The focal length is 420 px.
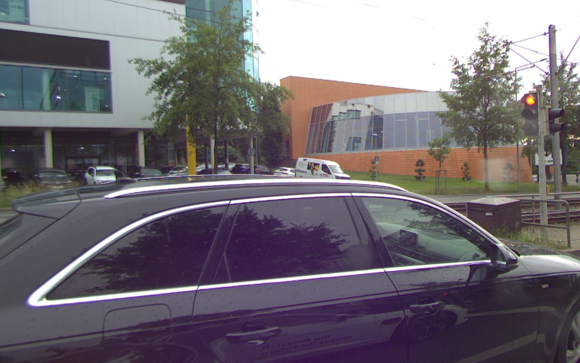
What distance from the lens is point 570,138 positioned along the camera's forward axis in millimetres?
39428

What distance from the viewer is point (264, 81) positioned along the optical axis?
26367mm

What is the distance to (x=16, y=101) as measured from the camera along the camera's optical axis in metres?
31.4

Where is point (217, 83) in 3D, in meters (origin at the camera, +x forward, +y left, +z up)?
(26.65, 4.46, 5.90)

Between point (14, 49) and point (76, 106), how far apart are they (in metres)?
4.94

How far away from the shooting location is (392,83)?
243 ft

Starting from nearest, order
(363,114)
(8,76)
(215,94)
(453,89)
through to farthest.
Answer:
(215,94) < (8,76) < (453,89) < (363,114)

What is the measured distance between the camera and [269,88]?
25.8m

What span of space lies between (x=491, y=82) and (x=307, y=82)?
34.8m

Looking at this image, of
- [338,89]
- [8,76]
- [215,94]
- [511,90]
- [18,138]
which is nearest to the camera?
[215,94]

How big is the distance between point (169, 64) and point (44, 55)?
11563mm

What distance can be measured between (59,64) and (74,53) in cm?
120

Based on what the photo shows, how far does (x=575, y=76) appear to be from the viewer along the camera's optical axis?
4099 cm

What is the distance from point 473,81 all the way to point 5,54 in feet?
112

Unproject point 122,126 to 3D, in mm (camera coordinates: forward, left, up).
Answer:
(36431, 13913, 4455)

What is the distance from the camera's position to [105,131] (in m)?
40.7

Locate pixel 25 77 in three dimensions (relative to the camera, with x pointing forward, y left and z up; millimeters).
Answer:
(29958, 17774, 6776)

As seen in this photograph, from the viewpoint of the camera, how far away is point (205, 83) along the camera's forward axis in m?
23.2

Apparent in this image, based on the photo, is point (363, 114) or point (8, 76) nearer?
point (8, 76)

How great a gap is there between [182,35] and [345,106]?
57.5 metres

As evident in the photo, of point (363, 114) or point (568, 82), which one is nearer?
point (568, 82)

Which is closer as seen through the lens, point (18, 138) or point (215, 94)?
point (215, 94)

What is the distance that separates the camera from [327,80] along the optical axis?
6665cm
